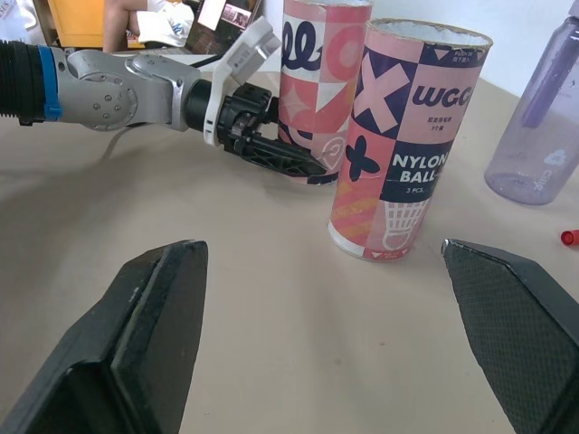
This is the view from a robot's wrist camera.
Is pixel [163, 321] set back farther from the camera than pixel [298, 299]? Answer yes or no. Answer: No
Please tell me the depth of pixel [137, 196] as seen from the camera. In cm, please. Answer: Approx. 29.5 cm
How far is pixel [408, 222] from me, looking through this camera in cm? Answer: Approx. 23.7 cm
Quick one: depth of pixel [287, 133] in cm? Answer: Approx. 30.9 cm
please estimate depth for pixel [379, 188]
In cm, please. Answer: Approx. 22.3 cm
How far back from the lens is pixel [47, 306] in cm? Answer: Approx. 20.1 cm
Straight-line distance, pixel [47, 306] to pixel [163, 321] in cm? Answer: Approx. 18.3 cm
